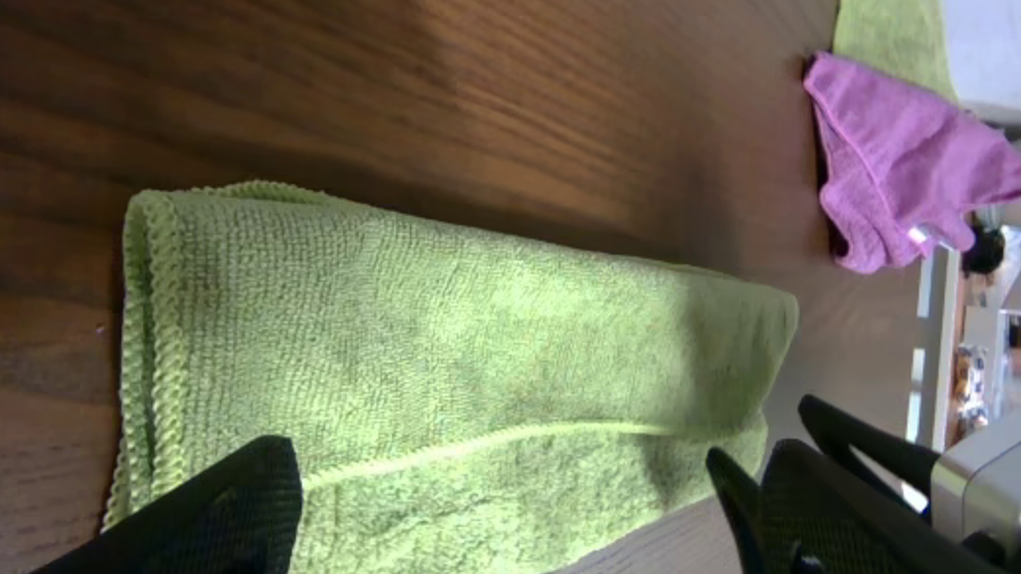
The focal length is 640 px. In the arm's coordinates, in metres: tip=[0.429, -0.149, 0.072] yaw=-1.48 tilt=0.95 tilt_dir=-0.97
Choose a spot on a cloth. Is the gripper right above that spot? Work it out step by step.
Cloth: at (504, 379)
Spot straight below the gripper: (279, 387)
Error right in the image: about 0.075 m
Error up in the image: about -0.013 m
Image right, in the arm's axes = (cos(yaw), sin(yaw)) = (cos(-1.48), sin(-1.48)) = (0.091, -0.996)
Image up, in the arm's axes = (-sin(yaw), cos(yaw)) = (0.996, 0.091)
Move = error right * image right + error up * image up = 0.075 * (0.091, -0.996) + (-0.013) * (0.996, 0.091) = (-0.006, -0.076) m
Goal = tip + move = (0.429, -0.149) + (-0.006, -0.076) = (0.423, -0.225) m
Length of the move = sqrt((-0.006)^2 + (-0.076)^2) = 0.076 m
Lined up (within 0.02 m)? 0.076 >= 0.02, so no
